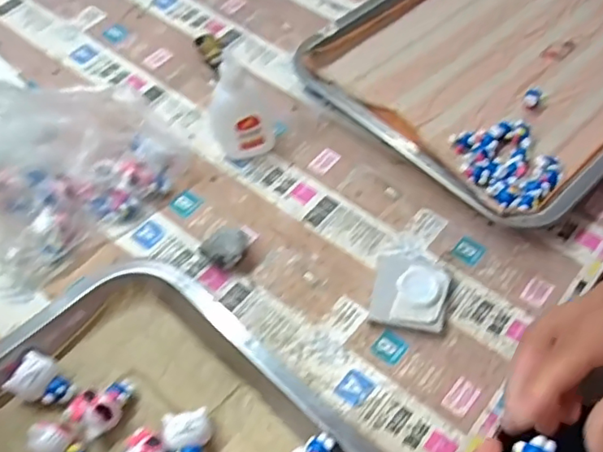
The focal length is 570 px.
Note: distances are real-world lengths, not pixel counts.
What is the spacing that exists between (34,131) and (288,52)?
222mm

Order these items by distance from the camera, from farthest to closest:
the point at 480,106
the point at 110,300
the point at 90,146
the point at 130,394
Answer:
the point at 480,106 > the point at 90,146 > the point at 110,300 > the point at 130,394

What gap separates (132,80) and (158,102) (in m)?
0.035

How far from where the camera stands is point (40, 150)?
16.98 inches

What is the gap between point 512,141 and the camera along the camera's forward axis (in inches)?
17.73

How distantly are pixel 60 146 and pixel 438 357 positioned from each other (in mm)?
303

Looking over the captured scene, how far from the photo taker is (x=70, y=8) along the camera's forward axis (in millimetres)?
582

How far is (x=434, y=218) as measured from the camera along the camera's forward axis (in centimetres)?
42.4

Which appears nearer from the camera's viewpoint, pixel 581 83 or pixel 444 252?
pixel 444 252

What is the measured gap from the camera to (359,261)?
1.337 feet

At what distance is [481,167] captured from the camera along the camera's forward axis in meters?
0.428

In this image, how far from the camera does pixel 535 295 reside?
1.244ft

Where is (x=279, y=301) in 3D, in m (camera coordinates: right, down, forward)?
(-0.014, 0.053, 0.393)

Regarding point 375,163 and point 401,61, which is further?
point 401,61

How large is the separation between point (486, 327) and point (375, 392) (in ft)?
0.292

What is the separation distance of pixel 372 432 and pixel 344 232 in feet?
0.494

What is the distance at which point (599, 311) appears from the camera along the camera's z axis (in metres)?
0.245

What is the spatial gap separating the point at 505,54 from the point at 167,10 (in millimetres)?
312

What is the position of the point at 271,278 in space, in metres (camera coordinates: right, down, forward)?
(-0.020, 0.038, 0.406)

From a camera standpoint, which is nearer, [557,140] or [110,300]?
[110,300]

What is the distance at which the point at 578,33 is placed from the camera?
512 mm

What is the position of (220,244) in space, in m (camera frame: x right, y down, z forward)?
(-0.054, 0.014, 0.401)

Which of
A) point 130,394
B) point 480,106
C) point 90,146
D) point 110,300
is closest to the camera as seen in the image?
point 130,394
